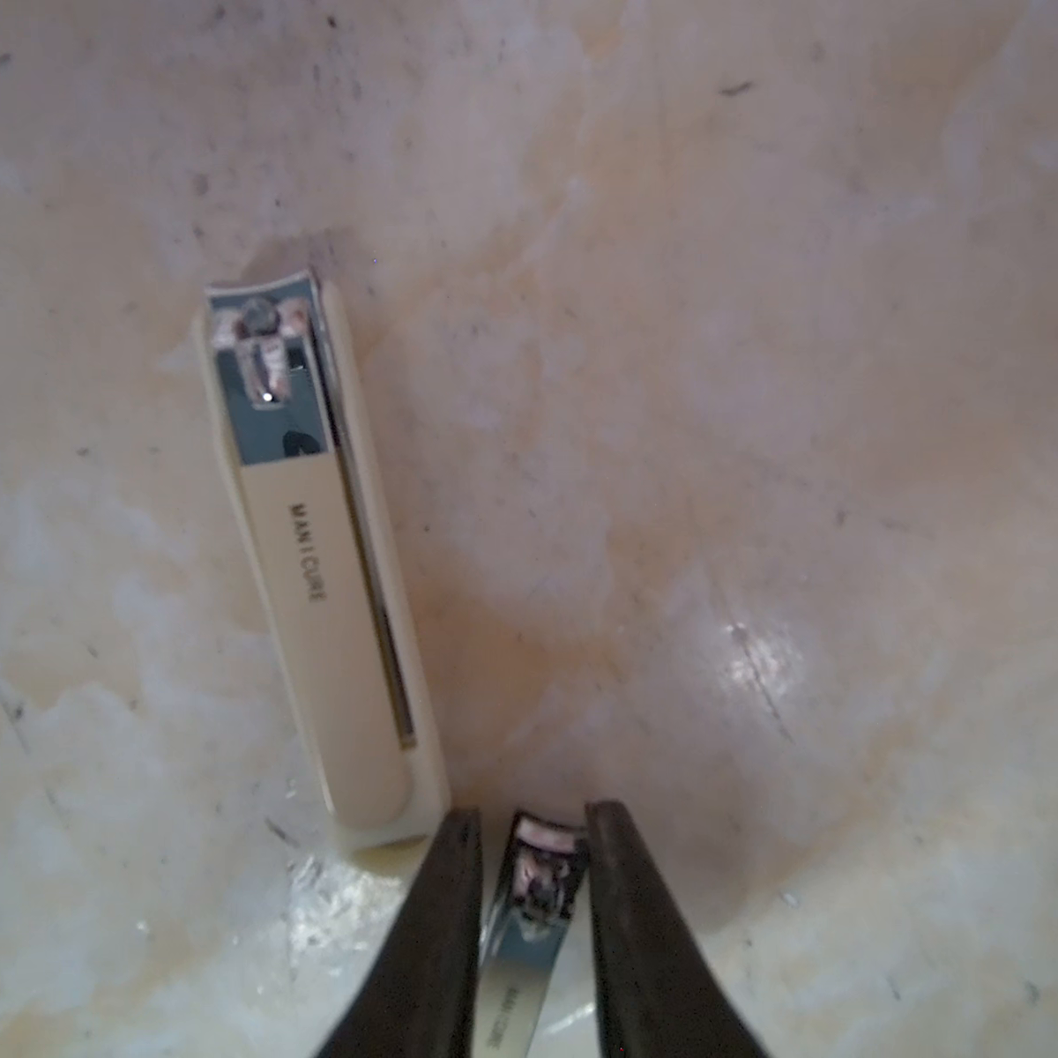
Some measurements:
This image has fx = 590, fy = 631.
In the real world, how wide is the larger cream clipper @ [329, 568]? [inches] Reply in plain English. About 0.9 inches across.
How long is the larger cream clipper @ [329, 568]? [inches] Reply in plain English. Around 3.5 inches, longest side.
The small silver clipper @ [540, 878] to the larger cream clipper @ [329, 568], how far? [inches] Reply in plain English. I'd say 2.4 inches.
